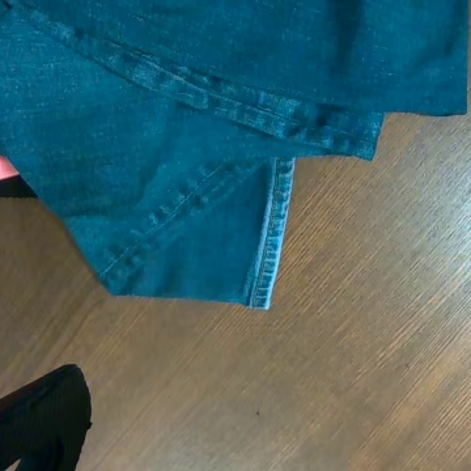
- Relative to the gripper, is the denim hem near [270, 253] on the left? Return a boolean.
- True
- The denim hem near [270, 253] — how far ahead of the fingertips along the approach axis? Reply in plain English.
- Looking down the gripper's axis, the fingertips are behind the denim hem near [270, 253] by 18.2 cm.
